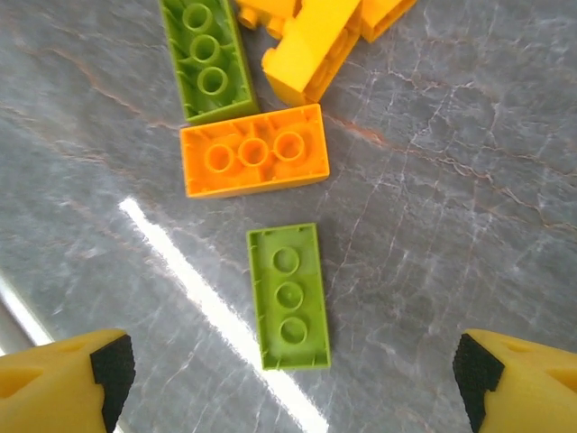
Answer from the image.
**Question:** Reading the picture downward from its upper edge, which comes last, the orange brick @ (252, 162) or the lone green brick @ (288, 296)?
**Answer:** The lone green brick

**Question:** Scanning the photo bottom row first and moving up, which gets encountered earlier, the orange brick @ (252, 162) or the lone green brick @ (288, 296)?
**Answer:** The lone green brick

